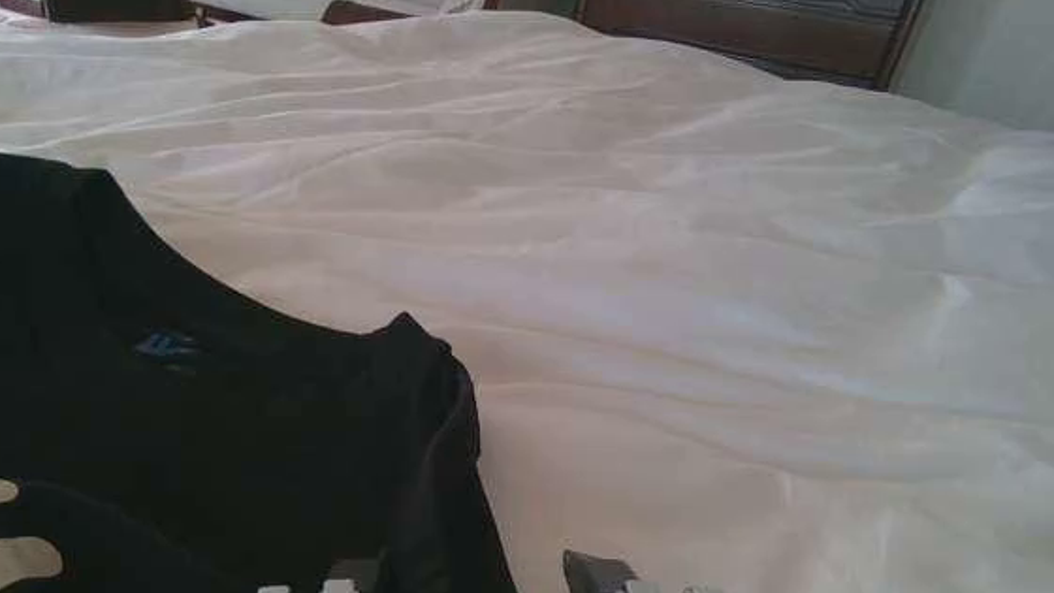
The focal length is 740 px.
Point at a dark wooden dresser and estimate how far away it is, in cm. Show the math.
Position in the image: (804, 14)
Opposite edges: (586, 18), (913, 18)
Span in the image = 913 − 586 = 327 px
Physical span ≈ 107.9 cm
Distance from the camera = focal length × physical span ÷ span in the image = 740 × 107.9 ÷ 327 = 244.2 cm
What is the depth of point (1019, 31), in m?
2.46
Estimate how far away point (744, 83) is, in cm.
107.6
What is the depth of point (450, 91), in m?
0.79
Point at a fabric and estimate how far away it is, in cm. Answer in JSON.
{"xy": [742, 302], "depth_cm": 42.2}
